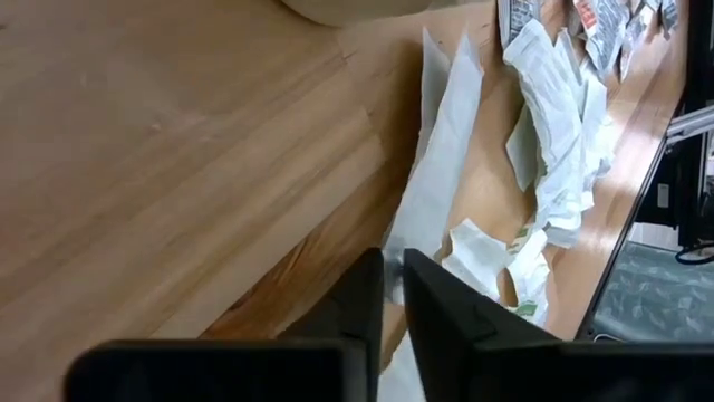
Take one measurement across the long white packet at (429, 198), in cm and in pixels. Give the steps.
Physical size ≈ 8.1 cm
Opposite edges: (391, 300), (480, 65)
Size in pixels = √((480 − 391)² + (300 − 65)²) = 251 px
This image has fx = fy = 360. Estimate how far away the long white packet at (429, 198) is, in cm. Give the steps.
Distance from the camera = focal length × physical size / size in pixels = 360 × 8.1 / 251 = 11.6 cm
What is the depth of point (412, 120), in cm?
11.4
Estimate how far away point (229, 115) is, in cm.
7.6
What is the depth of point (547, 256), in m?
0.21
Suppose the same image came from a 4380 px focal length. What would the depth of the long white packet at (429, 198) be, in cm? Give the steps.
Distance from the camera = focal length × physical size / size in pixels = 4380 × 8.1 / 251 = 141.3 cm
